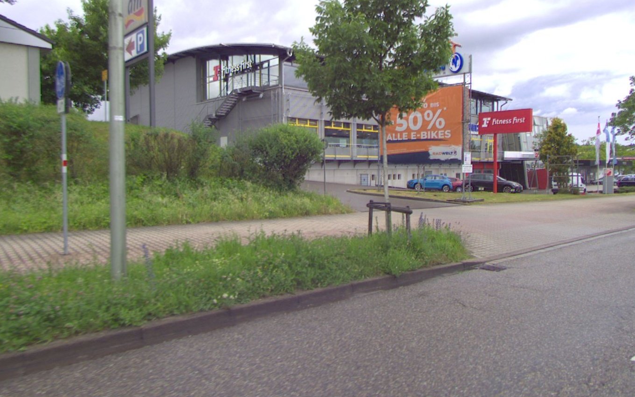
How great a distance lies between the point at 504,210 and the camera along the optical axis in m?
19.1

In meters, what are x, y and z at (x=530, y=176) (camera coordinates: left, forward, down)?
(-30.20, 67.51, -3.05)

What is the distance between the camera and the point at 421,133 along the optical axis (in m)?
24.8

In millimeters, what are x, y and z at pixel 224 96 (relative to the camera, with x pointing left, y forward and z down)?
(7812, 37858, -8165)

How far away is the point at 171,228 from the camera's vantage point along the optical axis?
10.7 metres

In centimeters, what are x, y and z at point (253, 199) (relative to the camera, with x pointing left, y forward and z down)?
(187, 1347, 4)

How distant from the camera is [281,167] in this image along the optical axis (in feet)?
58.8

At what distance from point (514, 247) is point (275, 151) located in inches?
340

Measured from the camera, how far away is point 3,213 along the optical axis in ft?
31.1

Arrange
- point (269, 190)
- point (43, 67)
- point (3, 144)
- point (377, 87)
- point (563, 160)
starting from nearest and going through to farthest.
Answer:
point (377, 87) < point (3, 144) < point (269, 190) < point (43, 67) < point (563, 160)

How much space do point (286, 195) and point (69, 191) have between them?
20.8 ft

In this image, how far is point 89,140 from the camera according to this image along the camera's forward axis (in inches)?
505

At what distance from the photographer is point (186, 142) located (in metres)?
14.4

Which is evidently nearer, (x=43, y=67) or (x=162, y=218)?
(x=162, y=218)

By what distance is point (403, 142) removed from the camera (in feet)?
84.1

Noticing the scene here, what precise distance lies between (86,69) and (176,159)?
1237 cm

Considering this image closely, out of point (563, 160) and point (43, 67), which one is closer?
point (43, 67)

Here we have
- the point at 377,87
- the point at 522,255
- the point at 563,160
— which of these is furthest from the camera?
the point at 563,160

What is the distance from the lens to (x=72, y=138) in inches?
495

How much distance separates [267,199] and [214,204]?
7.64 ft

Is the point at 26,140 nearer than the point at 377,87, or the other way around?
the point at 377,87

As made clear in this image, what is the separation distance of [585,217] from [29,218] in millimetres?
18382

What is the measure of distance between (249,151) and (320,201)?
3451mm
